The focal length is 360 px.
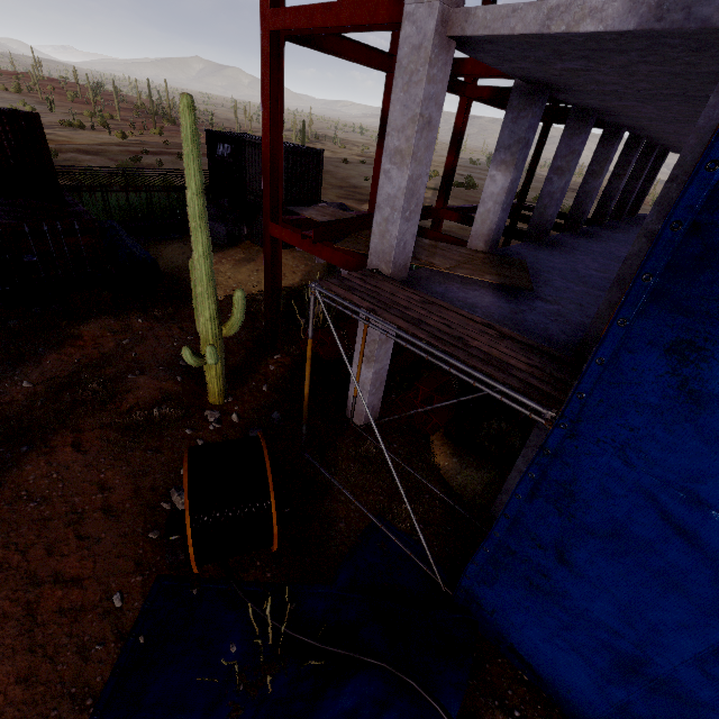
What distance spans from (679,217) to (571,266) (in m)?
8.31

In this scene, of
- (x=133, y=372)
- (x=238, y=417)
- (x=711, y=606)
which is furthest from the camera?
(x=133, y=372)

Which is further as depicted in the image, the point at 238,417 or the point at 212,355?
the point at 238,417

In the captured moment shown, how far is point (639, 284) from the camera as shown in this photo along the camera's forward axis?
9.40ft

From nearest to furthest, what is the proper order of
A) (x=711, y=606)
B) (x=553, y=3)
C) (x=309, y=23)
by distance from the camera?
(x=711, y=606) < (x=553, y=3) < (x=309, y=23)

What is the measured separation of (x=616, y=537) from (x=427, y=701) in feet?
10.3

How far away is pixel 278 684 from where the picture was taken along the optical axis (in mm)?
4660

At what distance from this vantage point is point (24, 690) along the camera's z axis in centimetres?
439

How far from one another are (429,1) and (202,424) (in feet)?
28.3

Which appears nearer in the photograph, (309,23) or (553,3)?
(553,3)

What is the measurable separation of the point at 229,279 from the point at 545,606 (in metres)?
14.6

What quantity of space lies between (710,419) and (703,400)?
0.16 metres

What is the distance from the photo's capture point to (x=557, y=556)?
4172mm

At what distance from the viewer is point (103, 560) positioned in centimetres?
572

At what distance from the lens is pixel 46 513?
6211 millimetres

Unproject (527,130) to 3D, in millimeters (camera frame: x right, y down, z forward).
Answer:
(3767, -5127, 8062)

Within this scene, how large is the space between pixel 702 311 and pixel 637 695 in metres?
4.36

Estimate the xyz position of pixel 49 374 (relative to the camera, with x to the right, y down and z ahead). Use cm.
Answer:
(-784, 38, 911)

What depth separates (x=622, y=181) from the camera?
16.3 meters

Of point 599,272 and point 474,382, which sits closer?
point 474,382

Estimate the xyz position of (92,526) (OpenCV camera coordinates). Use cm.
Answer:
(-456, 285, 614)

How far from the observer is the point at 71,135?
61.7 m

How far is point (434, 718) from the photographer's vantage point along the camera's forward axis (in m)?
4.40
